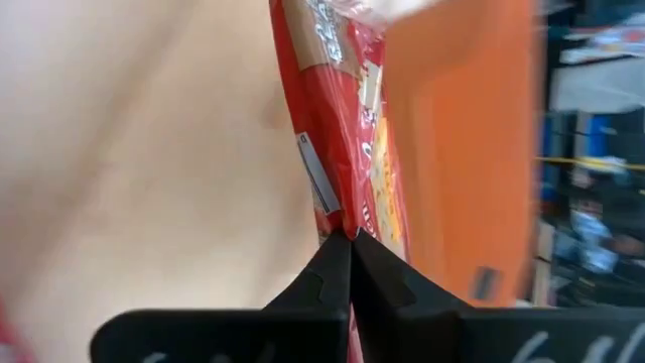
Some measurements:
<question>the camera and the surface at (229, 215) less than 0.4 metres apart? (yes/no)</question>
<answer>Yes</answer>
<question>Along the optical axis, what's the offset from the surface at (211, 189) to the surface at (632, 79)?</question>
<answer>Looks like 3.13 metres.</answer>
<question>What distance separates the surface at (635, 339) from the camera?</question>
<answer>Somewhere near 0.04 metres.</answer>
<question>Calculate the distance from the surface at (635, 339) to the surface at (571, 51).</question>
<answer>Estimated: 4.76 metres.</answer>
